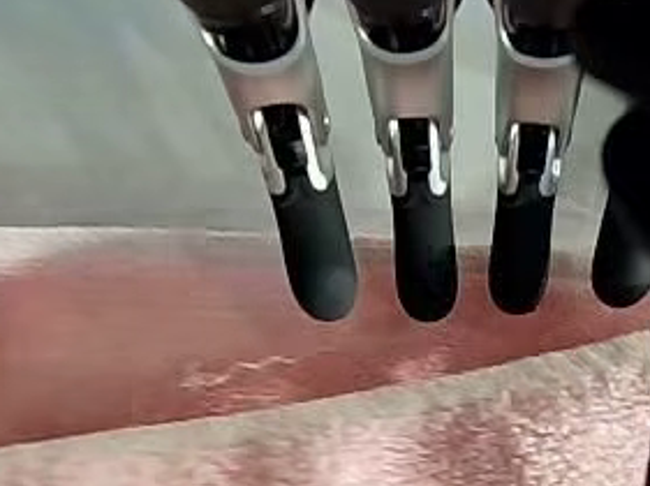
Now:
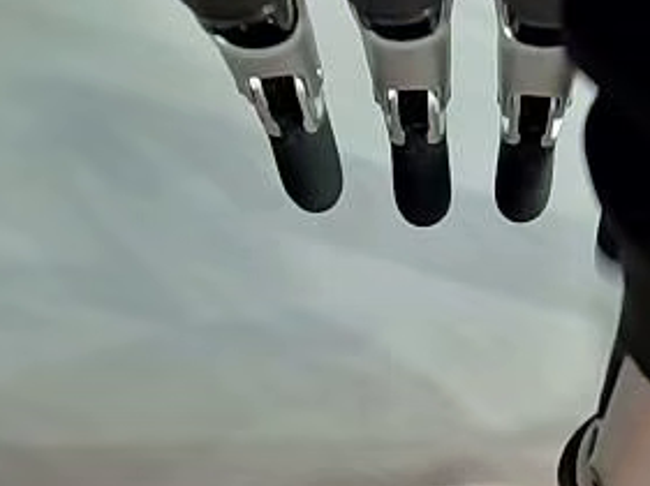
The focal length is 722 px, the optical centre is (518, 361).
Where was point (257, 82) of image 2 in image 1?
on the gripper
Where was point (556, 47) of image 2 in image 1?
on the gripper
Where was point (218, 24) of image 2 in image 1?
on the gripper
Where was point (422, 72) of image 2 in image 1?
on the gripper
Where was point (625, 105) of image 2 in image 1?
on the gripper
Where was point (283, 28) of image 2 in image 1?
on the gripper
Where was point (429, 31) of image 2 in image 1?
on the gripper
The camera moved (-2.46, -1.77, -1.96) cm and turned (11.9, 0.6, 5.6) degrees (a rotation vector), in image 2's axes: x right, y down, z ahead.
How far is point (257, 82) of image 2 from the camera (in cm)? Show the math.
Match in image 1: it moves with the camera, so can't triangulate
Depth by eye: about 14.3 cm
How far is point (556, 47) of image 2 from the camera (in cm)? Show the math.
Match in image 1: it moves with the camera, so can't triangulate
Depth by eye: about 13.1 cm
